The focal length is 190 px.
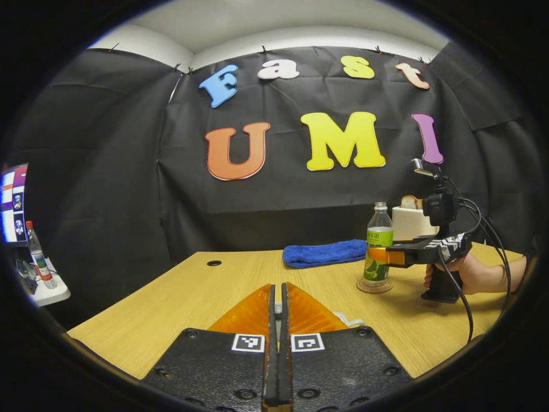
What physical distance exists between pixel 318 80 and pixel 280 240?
88.1 centimetres

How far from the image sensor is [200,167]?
765mm

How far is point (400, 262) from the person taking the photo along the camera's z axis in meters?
0.228

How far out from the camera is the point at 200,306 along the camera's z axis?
303mm

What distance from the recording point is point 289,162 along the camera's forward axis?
711 millimetres

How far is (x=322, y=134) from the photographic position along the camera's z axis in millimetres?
685

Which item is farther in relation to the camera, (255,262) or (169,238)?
(169,238)

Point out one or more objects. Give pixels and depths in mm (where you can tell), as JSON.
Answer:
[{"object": "side shelf", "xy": [45, 289]}, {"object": "wooden table", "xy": [168, 303], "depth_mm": 296}, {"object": "coaster", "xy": [376, 289], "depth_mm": 305}]

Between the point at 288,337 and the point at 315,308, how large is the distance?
36 millimetres

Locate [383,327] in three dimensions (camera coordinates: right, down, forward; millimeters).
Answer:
(171, 215, 187)

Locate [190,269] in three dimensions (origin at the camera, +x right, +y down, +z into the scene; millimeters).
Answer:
(-277, 235, 520)

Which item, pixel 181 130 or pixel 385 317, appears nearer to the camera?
pixel 385 317

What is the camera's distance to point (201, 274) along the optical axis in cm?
48.6

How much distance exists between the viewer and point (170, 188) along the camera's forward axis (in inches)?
30.37

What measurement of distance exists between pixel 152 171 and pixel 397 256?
3.168ft

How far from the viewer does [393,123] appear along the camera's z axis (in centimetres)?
61.6

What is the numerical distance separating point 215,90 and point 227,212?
2.507 feet

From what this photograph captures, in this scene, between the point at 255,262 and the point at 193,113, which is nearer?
the point at 255,262
